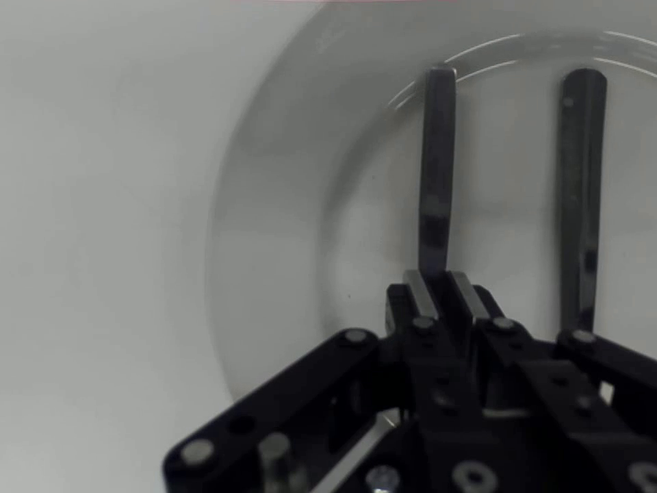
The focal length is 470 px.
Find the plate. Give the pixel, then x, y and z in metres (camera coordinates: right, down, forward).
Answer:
(268, 240), at (-0.025, -0.002, 0.197)

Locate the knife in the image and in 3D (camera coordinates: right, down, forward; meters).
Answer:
(438, 150), at (0.041, -0.035, 0.172)

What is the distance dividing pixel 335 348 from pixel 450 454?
1.85 inches

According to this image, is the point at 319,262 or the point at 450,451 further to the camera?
the point at 319,262

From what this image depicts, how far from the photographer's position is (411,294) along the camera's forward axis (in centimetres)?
14.6

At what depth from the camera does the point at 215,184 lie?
19.8 cm

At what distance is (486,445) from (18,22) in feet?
0.782

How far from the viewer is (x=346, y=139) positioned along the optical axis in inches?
7.35

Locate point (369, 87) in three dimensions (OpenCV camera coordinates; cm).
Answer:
(1.6, -6.2, 18.3)

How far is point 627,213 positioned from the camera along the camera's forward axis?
0.571ft

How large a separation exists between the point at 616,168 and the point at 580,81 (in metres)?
0.035

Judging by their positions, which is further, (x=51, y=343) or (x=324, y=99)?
(x=51, y=343)

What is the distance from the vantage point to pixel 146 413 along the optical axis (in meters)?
0.212

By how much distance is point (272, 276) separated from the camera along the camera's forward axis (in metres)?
0.199

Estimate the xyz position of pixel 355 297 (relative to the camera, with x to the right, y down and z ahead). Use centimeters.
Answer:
(1.1, 2.1, 19.1)

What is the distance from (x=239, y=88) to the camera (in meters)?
0.194

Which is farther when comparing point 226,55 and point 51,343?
point 51,343

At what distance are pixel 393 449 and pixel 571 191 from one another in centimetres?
13.3

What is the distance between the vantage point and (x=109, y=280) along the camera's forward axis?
0.208 metres
